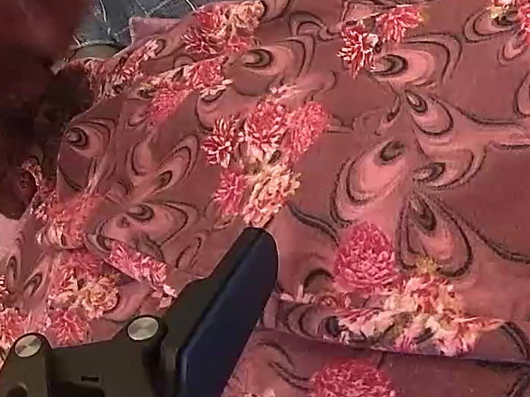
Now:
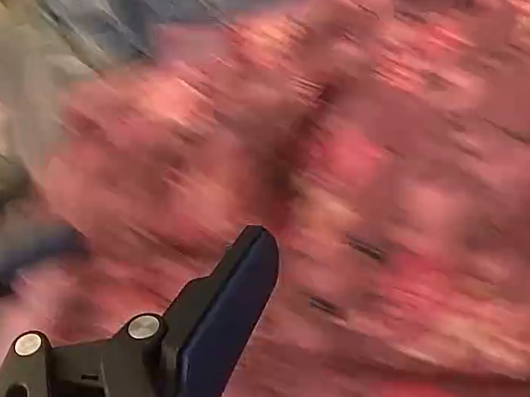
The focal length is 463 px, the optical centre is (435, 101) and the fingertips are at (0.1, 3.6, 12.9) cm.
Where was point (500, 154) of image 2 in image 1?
[454, 134]
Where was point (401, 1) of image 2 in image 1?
out of view
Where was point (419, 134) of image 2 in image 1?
[373, 112]
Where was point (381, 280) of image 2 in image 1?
[329, 257]
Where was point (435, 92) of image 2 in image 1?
[393, 73]
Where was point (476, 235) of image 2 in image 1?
[423, 212]
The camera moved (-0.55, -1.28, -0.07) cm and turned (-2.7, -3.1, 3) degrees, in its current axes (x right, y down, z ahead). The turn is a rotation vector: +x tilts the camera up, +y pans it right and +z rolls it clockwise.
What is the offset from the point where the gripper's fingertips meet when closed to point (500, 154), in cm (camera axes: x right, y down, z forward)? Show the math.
Same point in image 1: (454, 134)
Lens distortion: small
With the camera's turn undone = (454, 134) rotated by (2.7, 3.1, -3) degrees = (480, 111)
Shift in y = 111 - 154 = -43 px
Pixels from centre = 111 - 101 = 10 px
Depth = (focal length · move down - pixels from centre · move ahead) / shift = (463 · (-1.28) - 10 · (-0.07)) / (-43) = (-592.64 - (-0.7)) / (-43) = -591.94 / (-43) = 13.8 cm
Right of the camera = (x - centre x) · depth / focal length = (500 - 435) · 13.8 / 463 = 1.9 cm
Down from the camera = (y - centre y) · depth / focal length = (154 - 101) · 13.8 / 463 = 1.6 cm
Offset = (right, down, depth) - fingertips = (1.9, 1.6, 13.8) - (0.1, 3.6, 12.9) = (1.8, -2.0, 0.9) cm
Is that point where the fingertips would close? maybe
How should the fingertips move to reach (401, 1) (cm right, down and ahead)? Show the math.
Same point in image 1: out of view, so can't triangulate
Depth by eye ≈ 20.8 cm
Right of the camera = (x - centre x) · depth / focal length = (401 - 435) · 20.8 / 463 = -1.5 cm
Down from the camera = (y - centre y) · depth / focal length = (1 - 101) · 20.8 / 463 = -4.5 cm
Offset = (right, down, depth) - fingertips = (-1.5, -4.5, 20.8) - (0.1, 3.6, 12.9) = (-1.6, -8.1, 7.9) cm
Is that point where the fingertips would close? no
